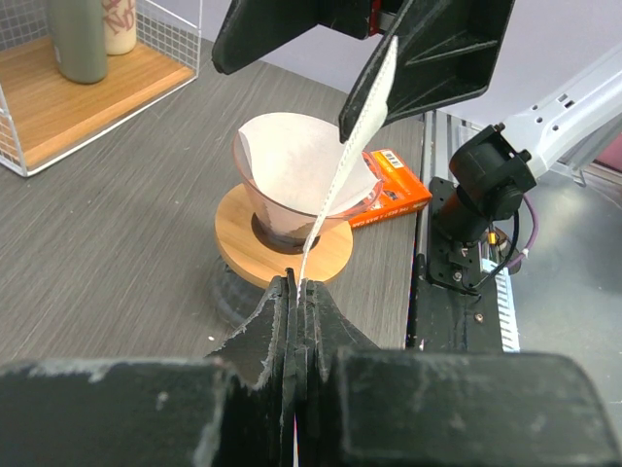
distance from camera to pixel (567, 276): 58.7cm
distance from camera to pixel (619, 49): 41.9cm
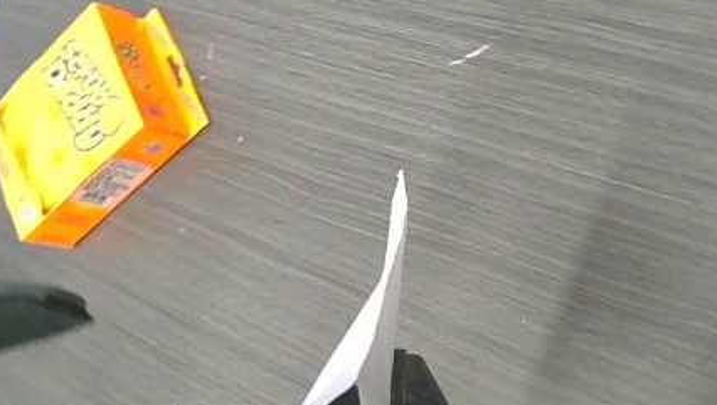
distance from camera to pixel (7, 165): 52.7cm
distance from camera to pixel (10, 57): 61.1cm
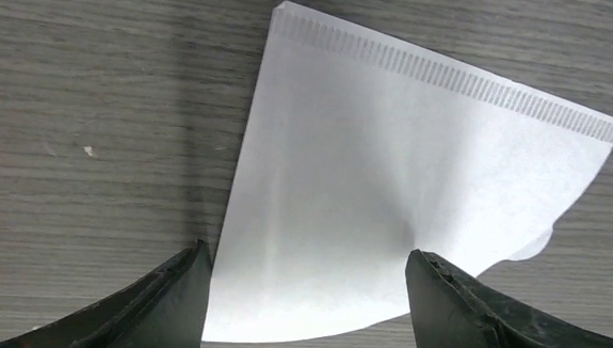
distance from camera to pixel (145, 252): 14.9cm
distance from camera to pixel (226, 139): 13.4cm
